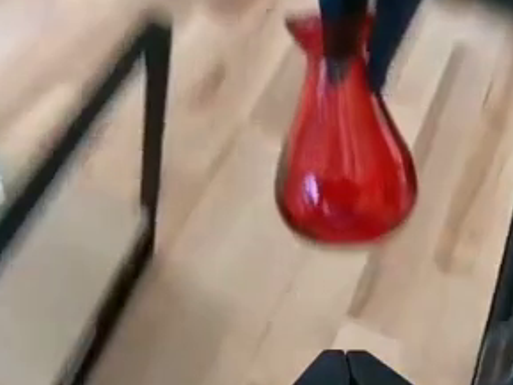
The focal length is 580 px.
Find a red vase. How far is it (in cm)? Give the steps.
Location: (348, 174)
Opposite edges: (342, 244), (357, 21)
Size in the image = sqrt((357 - 342)^2 + (244 - 21)^2) = 224 px
True size: about 9.0 cm
Depth = focal length * true size / size in the image = 580 * 9.0 / 224 = 23.3 cm
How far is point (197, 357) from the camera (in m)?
0.347
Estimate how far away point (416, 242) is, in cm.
42.6
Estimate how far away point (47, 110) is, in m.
0.409
